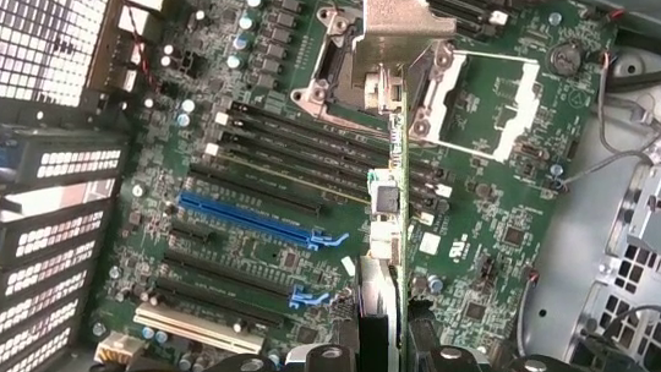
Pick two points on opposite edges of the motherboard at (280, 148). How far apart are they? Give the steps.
True size ≈ 29.3 cm
Edges: (127, 98), (544, 234)
Size in the image = √((544 - 127)² + (234 - 98)²) = 439 px
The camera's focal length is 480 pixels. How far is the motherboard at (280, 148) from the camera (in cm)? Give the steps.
Depth = focal length × true size / size in the image = 480 × 29.3 / 439 = 32.0 cm
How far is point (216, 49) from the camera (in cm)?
31.5
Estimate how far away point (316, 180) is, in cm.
32.1
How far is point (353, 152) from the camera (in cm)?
32.1
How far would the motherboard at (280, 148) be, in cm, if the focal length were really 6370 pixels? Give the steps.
Depth = focal length × true size / size in the image = 6370 × 29.3 / 439 = 425.2 cm
